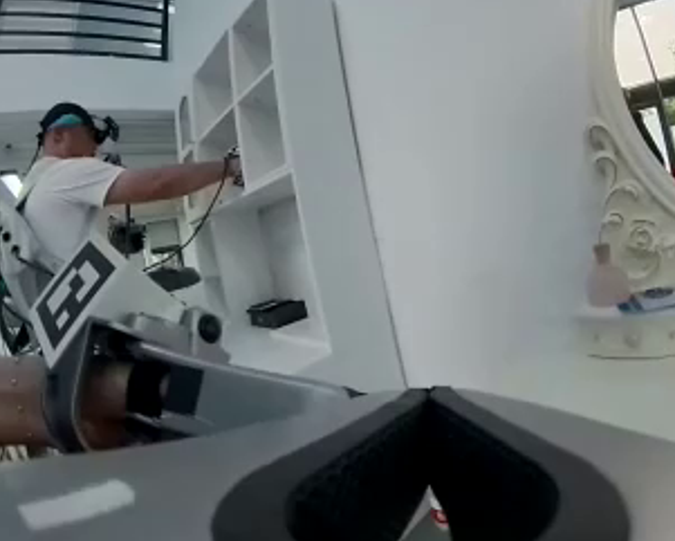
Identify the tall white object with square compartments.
It is a white shelving unit built with open cubbies.
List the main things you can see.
In view are a person, a white shelving unit, a small black object on a shelf, a black-and-white marker, an ornate mirror, a pinkish vase-like bottle and the gripper's jaws.
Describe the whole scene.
A person in a white T-shirt and dark cap reaches toward a white shelving unit in a bright room. Gripper jaws with dark pads fill the bottom of the view, and an ornate white mirror frame stands on the right.
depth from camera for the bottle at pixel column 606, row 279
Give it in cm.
Approximately 44.8 cm.
